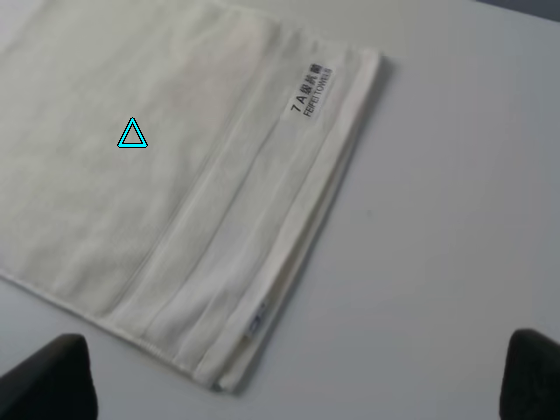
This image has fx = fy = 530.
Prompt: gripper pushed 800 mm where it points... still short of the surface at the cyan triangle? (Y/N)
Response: N

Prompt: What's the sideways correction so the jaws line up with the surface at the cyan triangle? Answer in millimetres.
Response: Left 137 mm

